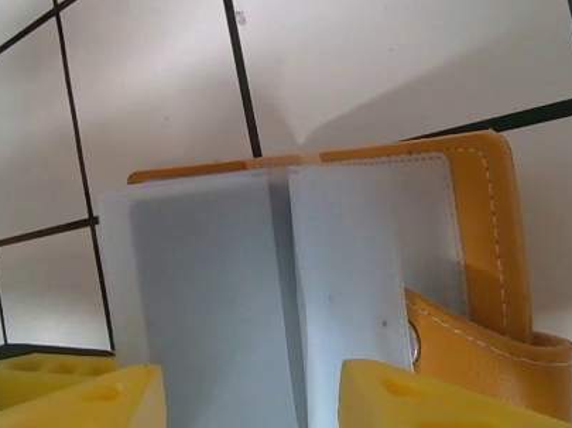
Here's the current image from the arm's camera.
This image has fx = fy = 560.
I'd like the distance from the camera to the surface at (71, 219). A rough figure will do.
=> 10 in
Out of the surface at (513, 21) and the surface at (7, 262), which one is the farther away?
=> the surface at (7, 262)
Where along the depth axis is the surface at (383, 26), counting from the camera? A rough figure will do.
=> 6 in
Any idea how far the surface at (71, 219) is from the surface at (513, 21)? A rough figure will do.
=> 8 in
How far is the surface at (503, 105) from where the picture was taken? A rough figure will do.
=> 6 in
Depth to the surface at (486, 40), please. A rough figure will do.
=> 6 in
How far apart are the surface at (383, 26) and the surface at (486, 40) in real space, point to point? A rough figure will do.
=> 1 in
